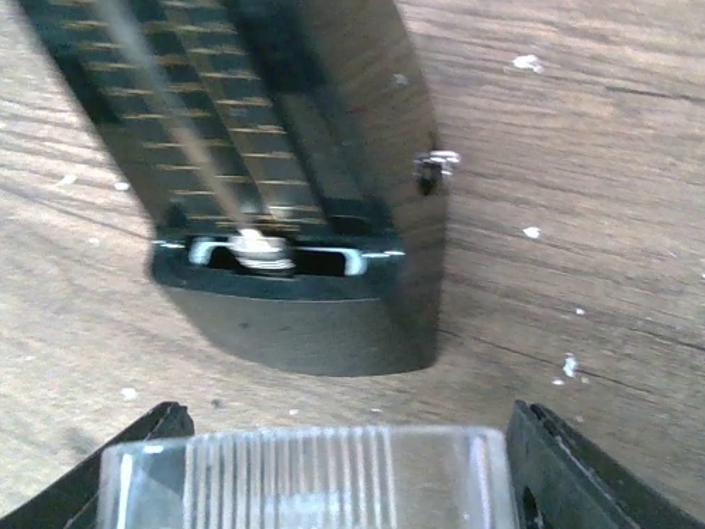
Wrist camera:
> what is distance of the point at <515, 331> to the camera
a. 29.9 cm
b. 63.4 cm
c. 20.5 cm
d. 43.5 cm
c
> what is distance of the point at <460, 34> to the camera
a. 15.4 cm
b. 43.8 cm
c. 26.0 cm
c
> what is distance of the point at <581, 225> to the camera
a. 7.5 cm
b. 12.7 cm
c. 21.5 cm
c
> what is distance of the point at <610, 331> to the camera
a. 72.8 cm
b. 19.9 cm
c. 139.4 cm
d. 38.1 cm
b
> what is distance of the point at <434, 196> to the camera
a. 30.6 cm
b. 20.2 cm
b
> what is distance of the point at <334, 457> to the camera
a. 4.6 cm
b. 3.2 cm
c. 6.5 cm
c
